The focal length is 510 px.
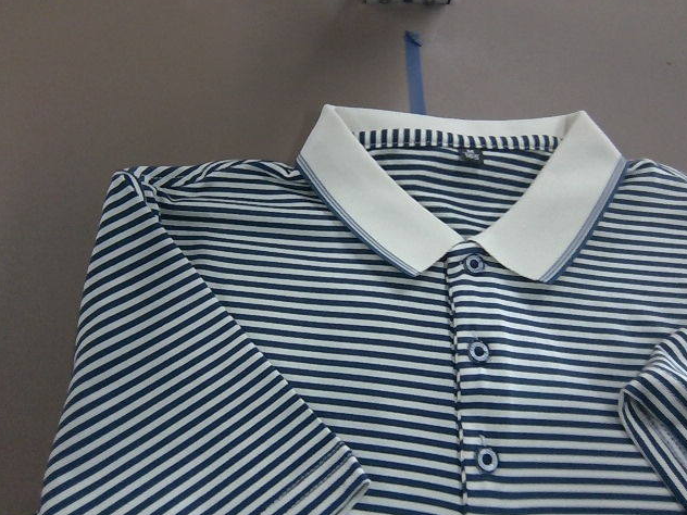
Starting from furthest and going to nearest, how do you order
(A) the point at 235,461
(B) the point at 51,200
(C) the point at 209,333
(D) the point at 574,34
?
1. (D) the point at 574,34
2. (B) the point at 51,200
3. (C) the point at 209,333
4. (A) the point at 235,461

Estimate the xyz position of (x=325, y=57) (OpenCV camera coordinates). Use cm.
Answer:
(-1.2, -13.7, 34.6)

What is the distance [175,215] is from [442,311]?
0.505 ft

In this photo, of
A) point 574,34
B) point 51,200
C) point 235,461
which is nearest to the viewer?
point 235,461

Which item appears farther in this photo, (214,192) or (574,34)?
(574,34)

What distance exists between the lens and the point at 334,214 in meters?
0.281

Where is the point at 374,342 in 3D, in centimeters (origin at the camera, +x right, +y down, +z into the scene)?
(1.6, 4.3, 25.4)

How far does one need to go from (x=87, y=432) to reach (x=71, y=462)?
0.042 ft

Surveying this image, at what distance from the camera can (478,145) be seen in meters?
0.304

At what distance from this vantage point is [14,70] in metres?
0.328

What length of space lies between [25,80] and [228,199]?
16.6 centimetres

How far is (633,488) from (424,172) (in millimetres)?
191

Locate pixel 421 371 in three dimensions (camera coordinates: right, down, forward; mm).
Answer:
(38, 56, 249)

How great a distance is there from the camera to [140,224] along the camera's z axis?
0.867ft

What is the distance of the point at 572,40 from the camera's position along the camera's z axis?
36.5 centimetres

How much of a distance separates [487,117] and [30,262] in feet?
0.932

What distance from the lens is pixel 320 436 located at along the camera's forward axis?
0.762 feet

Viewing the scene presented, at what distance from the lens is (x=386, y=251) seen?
0.271 m

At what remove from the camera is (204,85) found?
0.330 meters

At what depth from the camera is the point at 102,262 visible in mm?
254

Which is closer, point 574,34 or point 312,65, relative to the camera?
point 312,65

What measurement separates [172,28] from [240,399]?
26.2 cm
